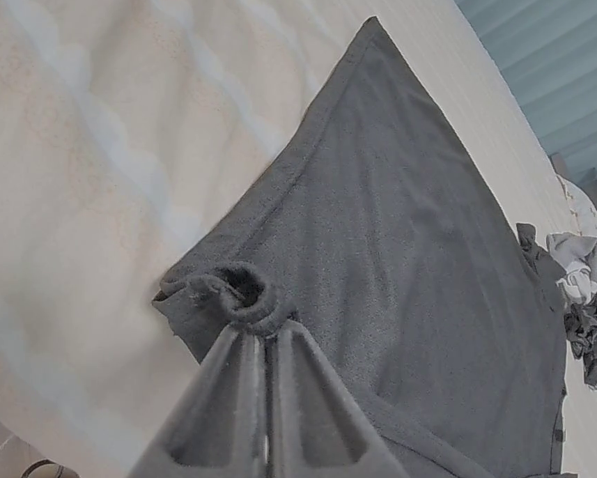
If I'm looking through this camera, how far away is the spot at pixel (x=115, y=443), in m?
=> Somewhere near 0.114 m.
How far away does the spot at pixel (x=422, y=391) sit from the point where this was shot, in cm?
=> Around 22.6 cm.
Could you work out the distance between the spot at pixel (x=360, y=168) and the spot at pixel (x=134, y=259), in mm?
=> They're about 163 mm apart.
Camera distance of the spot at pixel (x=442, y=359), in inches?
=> Its depth is about 9.9 in.
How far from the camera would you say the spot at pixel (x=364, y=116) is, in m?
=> Around 0.270 m.
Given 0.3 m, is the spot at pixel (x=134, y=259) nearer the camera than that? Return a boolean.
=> true
